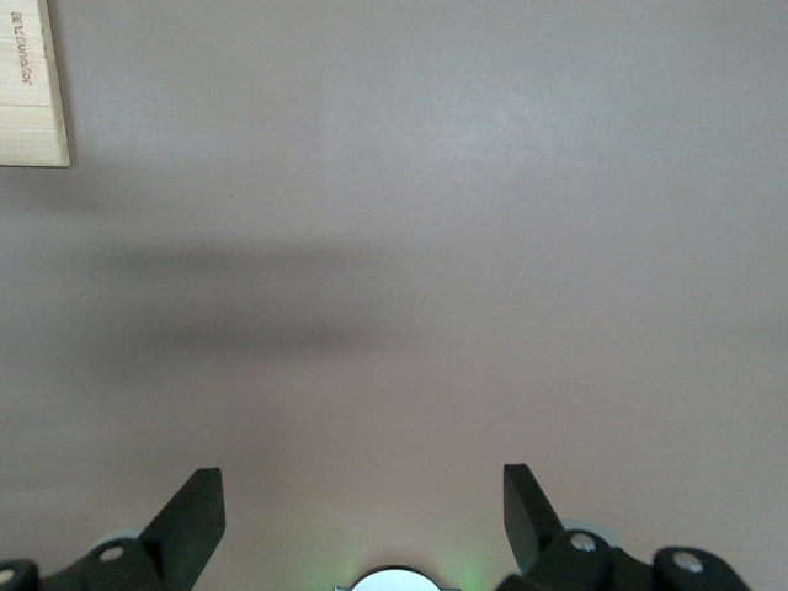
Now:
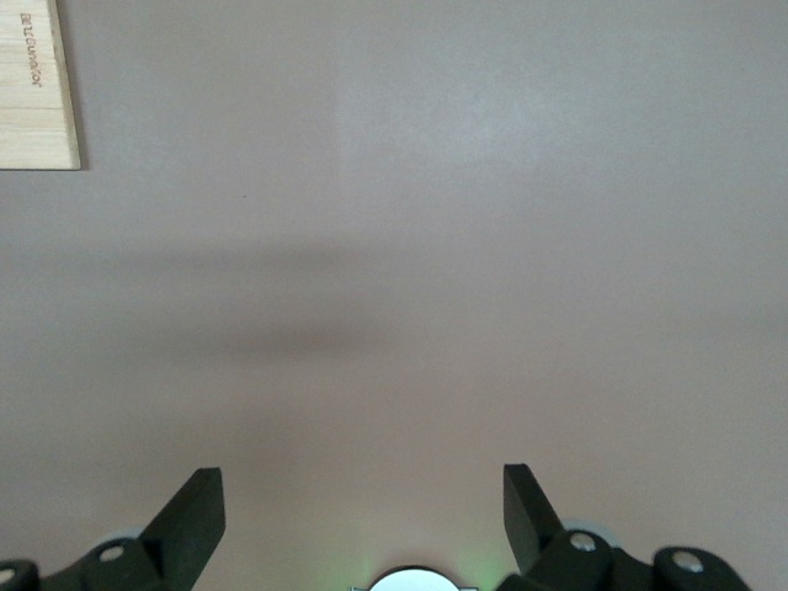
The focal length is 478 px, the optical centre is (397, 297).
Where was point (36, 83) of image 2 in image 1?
[26, 81]
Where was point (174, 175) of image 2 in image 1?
[162, 173]
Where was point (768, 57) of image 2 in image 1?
[755, 63]
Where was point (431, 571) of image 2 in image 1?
[413, 572]
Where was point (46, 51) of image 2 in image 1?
[36, 49]
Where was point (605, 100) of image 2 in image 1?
[590, 104]
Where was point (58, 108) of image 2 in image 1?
[48, 106]
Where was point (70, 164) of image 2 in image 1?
[60, 161]
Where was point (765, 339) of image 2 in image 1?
[751, 346]
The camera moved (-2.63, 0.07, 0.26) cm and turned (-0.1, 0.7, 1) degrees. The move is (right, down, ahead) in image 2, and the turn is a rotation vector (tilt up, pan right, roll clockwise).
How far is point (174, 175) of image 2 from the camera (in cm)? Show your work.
Same point in image 1: (162, 173)
Lens distortion: small
Without the rotation = (162, 173) rotated by (0.1, -0.7, -1) degrees = (152, 176)
Disparity in x = 152 - 174 = -22 px
Pixels from centre = 152 - 397 = -245 px
Depth = (focal length * move right - pixels from centre * move ahead) / disparity = (478 * (-2.63) - (-245) * 0.26) / (-22) = (-1257.14 - (-63.7)) / (-22) = -1193.44 / (-22) = 54.2 cm
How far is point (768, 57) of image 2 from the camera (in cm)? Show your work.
Same point in image 1: (755, 63)
Lens distortion: small
Without the rotation = (755, 63) rotated by (0.1, -0.7, -1) degrees = (742, 58)
Disparity in x = 742 - 768 = -26 px
Pixels from centre = 742 - 397 = 345 px
Depth = (focal length * move right - pixels from centre * move ahead) / disparity = (478 * (-2.63) - 345 * 0.26) / (-26) = (-1257.14 - 89.7) / (-26) = -1346.84 / (-26) = 51.8 cm
